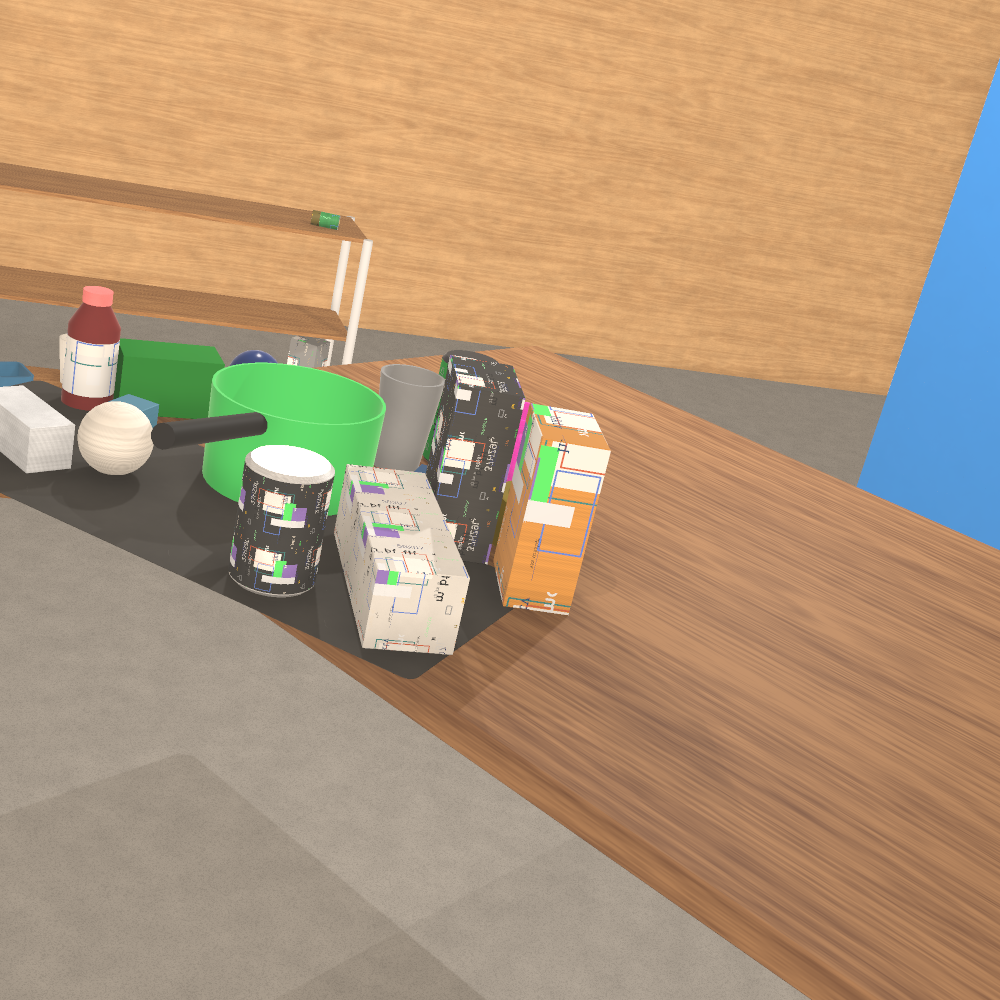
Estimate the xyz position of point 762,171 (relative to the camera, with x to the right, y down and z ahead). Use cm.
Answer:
(98.5, -123.3, 505.8)

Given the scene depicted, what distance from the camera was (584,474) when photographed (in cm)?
115.2

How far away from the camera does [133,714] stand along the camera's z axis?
7.644 feet

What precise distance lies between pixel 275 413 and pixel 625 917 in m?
1.107

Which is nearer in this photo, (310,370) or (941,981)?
(941,981)

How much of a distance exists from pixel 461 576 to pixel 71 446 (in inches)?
17.05

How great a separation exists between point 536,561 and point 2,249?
376.2cm

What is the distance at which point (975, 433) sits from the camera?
3062 millimetres

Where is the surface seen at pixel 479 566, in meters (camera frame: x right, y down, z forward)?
(-0.019, 0.062, 1.262)

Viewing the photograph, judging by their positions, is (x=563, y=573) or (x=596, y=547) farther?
(x=596, y=547)

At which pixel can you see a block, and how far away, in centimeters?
[34,432], 122.7 centimeters

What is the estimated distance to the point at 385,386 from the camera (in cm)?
140.1

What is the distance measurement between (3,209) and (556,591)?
3.743m

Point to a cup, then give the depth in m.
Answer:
(406, 414), 1.401 m

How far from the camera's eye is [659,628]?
1.222 metres

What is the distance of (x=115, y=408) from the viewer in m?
1.248

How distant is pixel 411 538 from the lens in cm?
111.1

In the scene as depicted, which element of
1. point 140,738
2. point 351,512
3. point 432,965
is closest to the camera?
point 351,512

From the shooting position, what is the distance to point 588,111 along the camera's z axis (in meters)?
4.780
